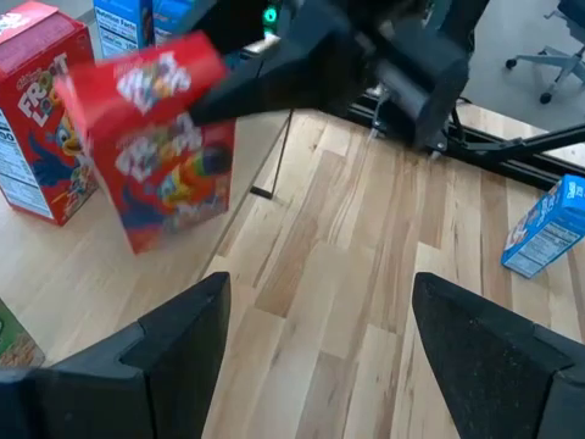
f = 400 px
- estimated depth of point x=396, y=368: 0.42 meters
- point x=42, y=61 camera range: 0.22 meters
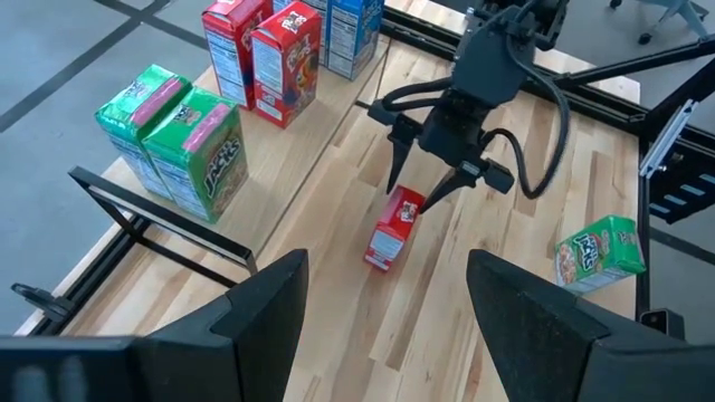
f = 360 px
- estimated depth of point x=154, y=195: 0.38 meters
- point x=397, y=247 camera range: 0.45 meters
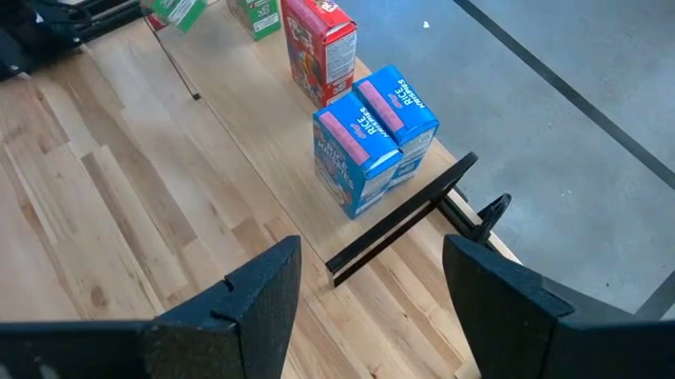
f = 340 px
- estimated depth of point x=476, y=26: 1.82 meters
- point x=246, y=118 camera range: 0.42 meters
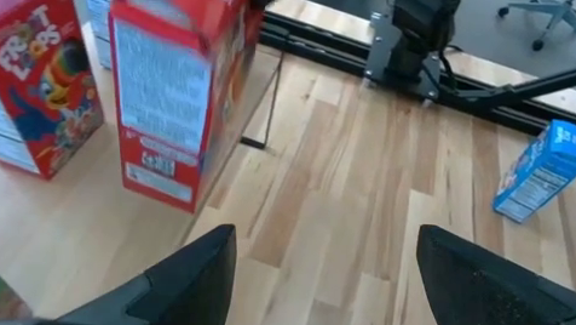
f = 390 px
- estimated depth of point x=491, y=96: 0.63 meters
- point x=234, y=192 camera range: 0.48 meters
